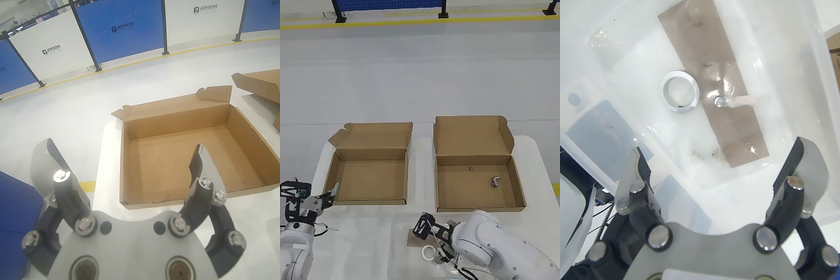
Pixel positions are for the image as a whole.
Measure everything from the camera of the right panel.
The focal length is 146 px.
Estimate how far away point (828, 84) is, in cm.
8.7
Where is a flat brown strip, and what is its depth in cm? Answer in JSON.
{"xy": [711, 45], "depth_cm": 16.2}
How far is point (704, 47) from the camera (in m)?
0.162
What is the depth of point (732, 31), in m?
0.155
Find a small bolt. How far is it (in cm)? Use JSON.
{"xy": [719, 101], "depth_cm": 18.7}
